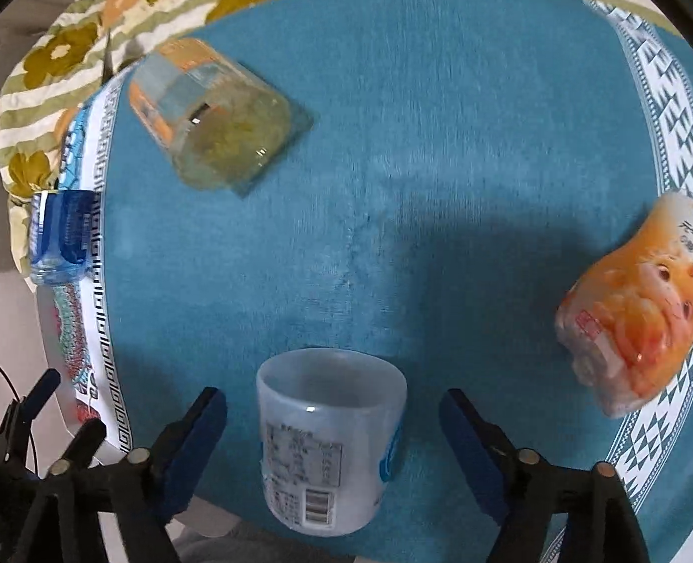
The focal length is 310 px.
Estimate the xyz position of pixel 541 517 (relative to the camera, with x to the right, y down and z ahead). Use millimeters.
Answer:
(46, 52, 43)

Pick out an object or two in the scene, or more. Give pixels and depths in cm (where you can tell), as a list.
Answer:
- blue label (390, 457): 10.6 cm
- orange label (182, 53)
- orange cup (639, 309)

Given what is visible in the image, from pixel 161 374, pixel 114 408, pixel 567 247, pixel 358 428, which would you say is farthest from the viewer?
pixel 114 408

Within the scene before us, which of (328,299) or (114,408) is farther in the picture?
(114,408)

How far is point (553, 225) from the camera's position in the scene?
11.3 cm

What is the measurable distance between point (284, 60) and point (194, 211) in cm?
10.6

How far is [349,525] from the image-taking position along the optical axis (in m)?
0.097

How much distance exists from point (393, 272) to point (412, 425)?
78mm

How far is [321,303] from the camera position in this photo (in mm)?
149

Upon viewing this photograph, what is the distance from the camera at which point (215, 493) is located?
0.636 feet

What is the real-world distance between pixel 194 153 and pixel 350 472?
0.452 feet

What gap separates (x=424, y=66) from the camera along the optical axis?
0.397 feet

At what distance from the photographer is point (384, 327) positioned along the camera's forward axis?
141 millimetres

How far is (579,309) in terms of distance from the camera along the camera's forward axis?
8.3 centimetres

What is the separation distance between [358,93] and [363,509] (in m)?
0.187

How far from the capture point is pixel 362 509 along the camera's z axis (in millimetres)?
97

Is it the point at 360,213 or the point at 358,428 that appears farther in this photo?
the point at 360,213

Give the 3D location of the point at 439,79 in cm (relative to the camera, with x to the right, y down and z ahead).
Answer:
(4.6, -9.9, 12.0)
